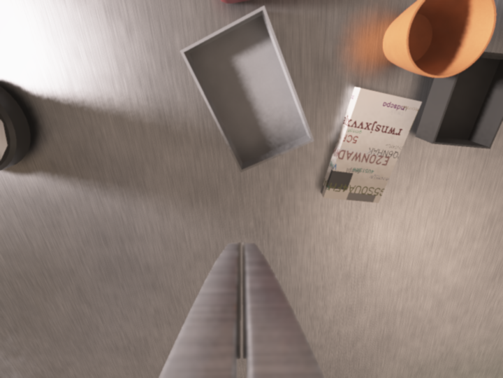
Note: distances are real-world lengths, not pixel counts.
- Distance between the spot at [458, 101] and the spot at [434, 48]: 5.8 cm
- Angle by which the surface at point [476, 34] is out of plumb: 6 deg
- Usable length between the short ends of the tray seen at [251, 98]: 10.6 cm
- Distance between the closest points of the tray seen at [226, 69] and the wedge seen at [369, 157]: 2.7 cm
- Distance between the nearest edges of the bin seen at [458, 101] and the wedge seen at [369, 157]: 0.4 cm
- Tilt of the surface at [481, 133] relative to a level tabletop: 90 deg
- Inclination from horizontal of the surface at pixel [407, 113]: 13 deg
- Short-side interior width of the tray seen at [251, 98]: 6.8 cm
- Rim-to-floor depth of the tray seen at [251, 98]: 2.0 cm
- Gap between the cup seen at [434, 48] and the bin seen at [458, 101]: 1.0 cm
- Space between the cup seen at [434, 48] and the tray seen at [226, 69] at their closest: 7.6 cm
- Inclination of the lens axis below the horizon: 67 deg
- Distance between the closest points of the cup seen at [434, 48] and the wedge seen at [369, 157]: 2.2 cm
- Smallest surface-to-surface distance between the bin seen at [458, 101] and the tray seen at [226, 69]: 10.0 cm
